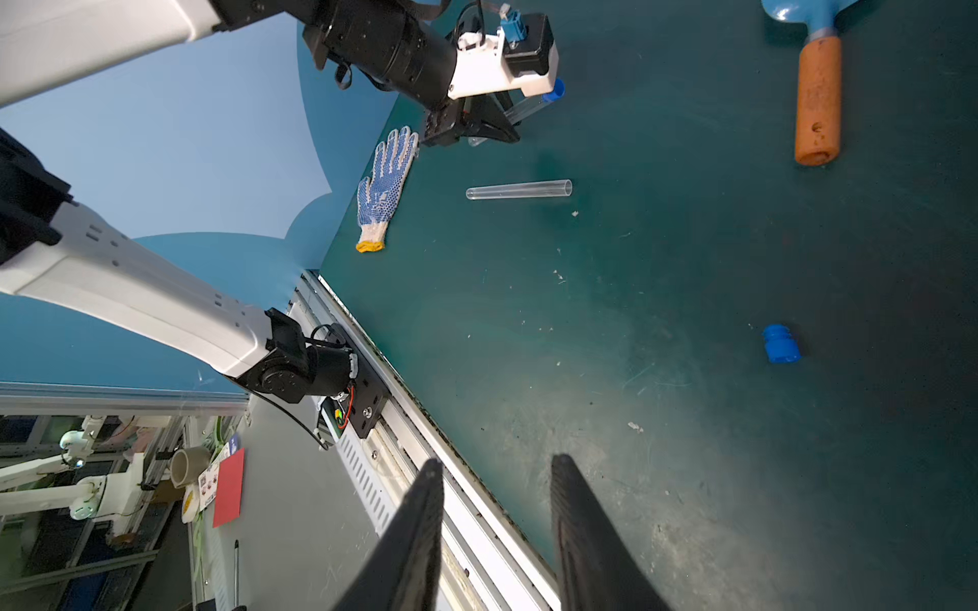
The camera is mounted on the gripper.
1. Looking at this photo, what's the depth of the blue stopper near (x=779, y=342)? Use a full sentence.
The distance between the lens and the blue stopper near (x=779, y=342) is 213 mm.
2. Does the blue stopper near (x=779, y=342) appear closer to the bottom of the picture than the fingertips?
No.
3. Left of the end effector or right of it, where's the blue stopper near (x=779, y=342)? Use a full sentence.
Aligning the TCP with the blue stopper near (x=779, y=342) requires a shift to the right.
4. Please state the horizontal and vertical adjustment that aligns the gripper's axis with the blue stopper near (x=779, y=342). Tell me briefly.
Go 179 mm right and 37 mm down.
